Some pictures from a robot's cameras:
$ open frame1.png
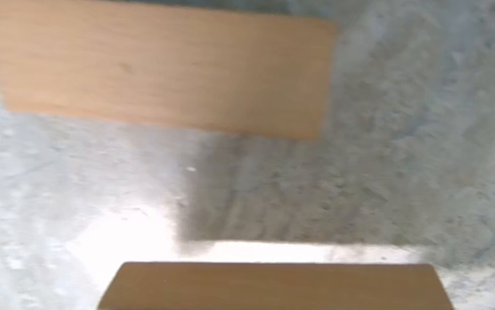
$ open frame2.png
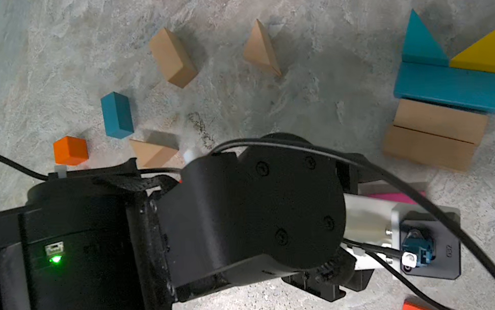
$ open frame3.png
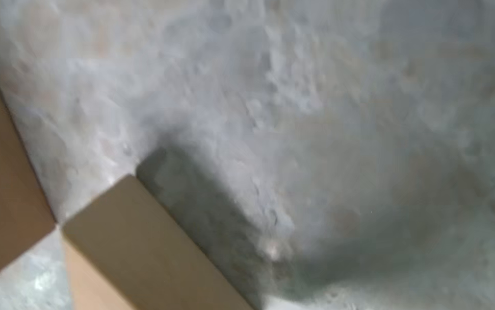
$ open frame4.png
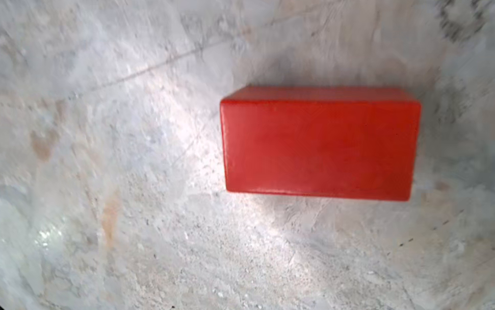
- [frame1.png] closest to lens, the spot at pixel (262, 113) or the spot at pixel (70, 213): The spot at pixel (262, 113)
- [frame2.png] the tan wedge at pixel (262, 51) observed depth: 38.4cm
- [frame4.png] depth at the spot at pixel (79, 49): 14.5cm
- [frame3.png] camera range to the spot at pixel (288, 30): 7.9cm
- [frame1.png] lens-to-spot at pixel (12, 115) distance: 10.3cm
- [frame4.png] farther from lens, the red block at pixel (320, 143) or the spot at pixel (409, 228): The spot at pixel (409, 228)
